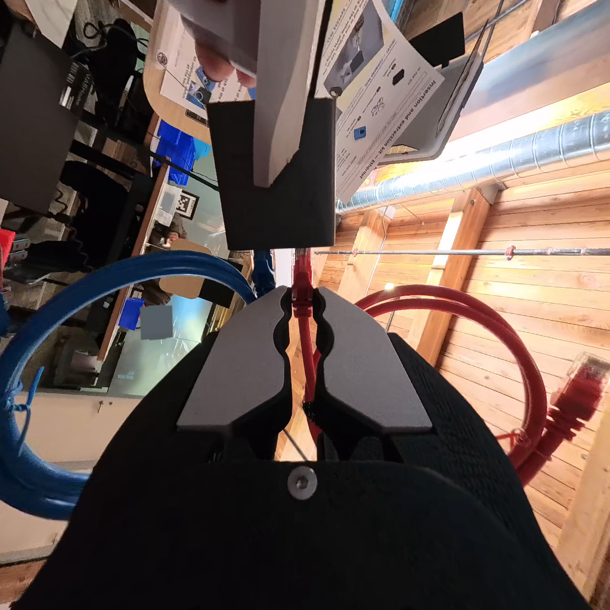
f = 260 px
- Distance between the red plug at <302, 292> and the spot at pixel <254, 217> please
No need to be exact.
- about 41 mm
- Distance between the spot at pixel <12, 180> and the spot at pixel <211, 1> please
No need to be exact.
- about 540 mm
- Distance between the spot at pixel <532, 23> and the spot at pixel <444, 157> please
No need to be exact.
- about 1511 mm
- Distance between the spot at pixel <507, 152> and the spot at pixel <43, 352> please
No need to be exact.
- about 5816 mm
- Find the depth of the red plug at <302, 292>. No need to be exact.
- about 127 mm
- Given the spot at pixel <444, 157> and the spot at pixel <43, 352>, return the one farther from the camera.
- the spot at pixel <43, 352>
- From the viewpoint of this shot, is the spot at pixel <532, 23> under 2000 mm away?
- no
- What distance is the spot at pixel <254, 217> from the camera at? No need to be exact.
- about 116 mm
